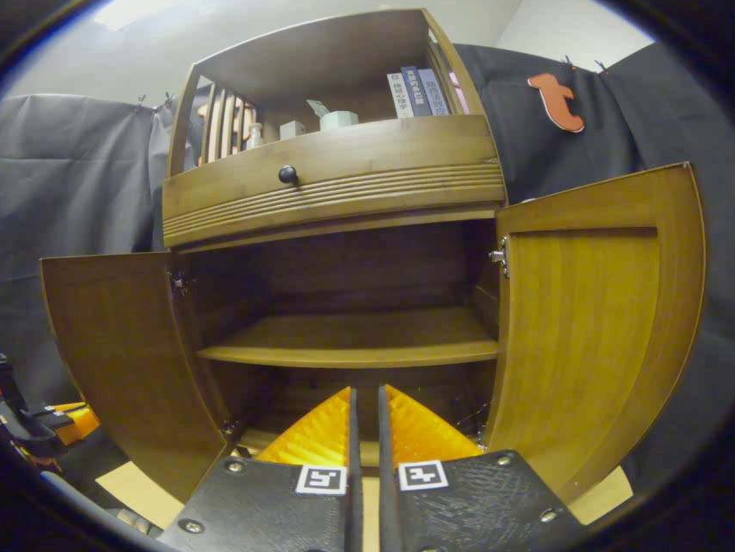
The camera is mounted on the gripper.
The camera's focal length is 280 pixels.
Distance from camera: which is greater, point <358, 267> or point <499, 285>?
point <358, 267>
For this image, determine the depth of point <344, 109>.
65.2 centimeters
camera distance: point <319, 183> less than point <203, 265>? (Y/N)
Y
